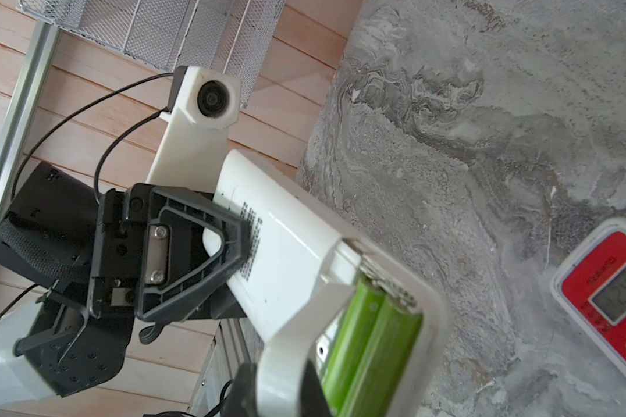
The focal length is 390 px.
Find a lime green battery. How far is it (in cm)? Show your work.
Location: (395, 330)
Edges: (357, 368), (397, 384)
Span in the image = √((397 - 357)² + (384 - 368)²) = 43 px
True span ≈ 1.1 cm
Distance = focal length × true span / span in the image = 390 × 1.1 / 43 = 10.0 cm
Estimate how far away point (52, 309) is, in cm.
31.8
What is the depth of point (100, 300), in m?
0.206
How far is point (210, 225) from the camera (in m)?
0.178
